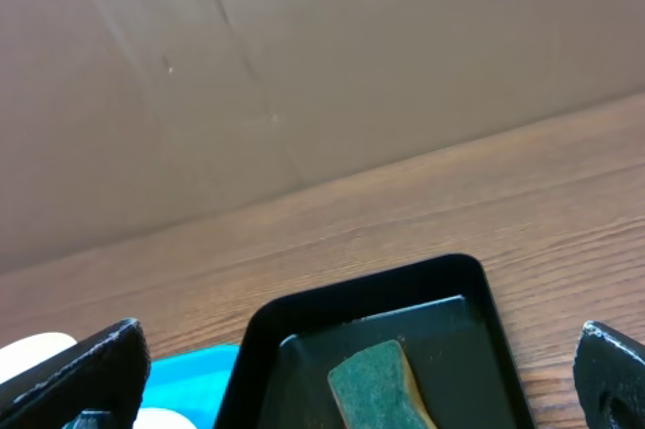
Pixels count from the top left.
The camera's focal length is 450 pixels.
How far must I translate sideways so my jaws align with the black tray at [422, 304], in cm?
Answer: 5.0 centimetres to the right, roughly.
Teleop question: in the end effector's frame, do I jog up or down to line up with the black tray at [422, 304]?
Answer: Move down.
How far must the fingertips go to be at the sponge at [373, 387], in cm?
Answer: About 19.7 centimetres straight-line.
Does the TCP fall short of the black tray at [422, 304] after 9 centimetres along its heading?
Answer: yes
